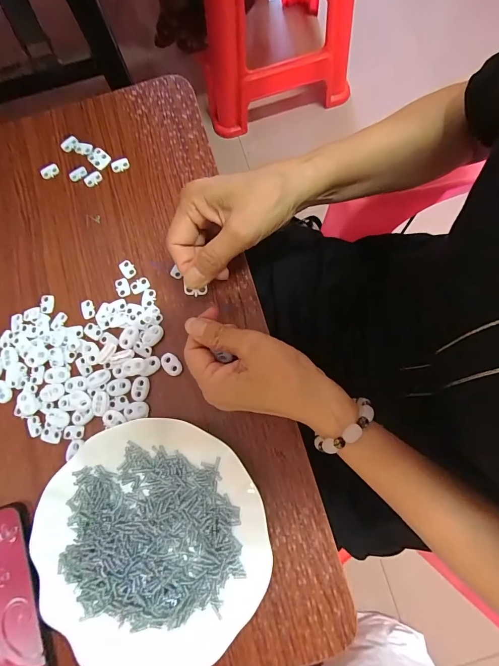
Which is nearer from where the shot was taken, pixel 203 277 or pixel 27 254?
pixel 203 277

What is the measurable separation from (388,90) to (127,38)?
91.9 cm

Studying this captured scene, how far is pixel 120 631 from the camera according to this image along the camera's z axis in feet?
0.897

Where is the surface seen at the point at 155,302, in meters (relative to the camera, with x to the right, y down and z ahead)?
(-0.093, -0.030, 0.341)

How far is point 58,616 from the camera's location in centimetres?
27.3

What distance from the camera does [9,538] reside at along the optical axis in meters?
0.296

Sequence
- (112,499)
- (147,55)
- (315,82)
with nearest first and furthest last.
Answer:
(112,499)
(315,82)
(147,55)

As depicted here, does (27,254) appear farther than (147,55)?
No

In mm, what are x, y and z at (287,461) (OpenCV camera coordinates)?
(34, 114, 307)

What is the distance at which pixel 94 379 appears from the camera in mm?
323

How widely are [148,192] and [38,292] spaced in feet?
0.503

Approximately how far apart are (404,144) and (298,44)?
1.285 meters

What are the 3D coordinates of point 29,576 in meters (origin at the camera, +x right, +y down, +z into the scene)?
(-0.184, 0.204, 0.291)

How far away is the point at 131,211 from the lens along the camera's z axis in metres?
0.366

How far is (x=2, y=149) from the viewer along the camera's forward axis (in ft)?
1.296

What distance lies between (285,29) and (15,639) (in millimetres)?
1611

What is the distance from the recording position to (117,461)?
0.302 meters

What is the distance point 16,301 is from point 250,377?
0.867 ft

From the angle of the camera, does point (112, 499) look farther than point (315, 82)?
No

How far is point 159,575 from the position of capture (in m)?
0.281

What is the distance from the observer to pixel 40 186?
377 mm

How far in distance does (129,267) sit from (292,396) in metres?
0.218

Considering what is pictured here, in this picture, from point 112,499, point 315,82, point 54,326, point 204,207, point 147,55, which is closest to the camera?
point 204,207
